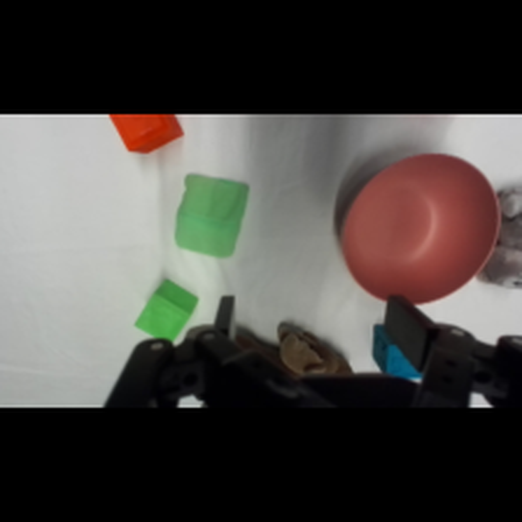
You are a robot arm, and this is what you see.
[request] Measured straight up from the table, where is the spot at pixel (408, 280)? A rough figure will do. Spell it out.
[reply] three centimetres
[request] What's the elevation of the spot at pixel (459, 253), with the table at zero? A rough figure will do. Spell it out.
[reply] four centimetres
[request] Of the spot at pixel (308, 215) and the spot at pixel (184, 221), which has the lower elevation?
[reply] the spot at pixel (308, 215)
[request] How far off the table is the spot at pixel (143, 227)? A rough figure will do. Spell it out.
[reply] zero centimetres
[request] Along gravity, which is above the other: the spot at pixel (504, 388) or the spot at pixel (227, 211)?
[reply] the spot at pixel (504, 388)
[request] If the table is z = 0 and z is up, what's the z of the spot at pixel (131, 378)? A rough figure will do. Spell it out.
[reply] thirty-one centimetres
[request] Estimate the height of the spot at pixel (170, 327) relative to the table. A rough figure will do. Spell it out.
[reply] five centimetres
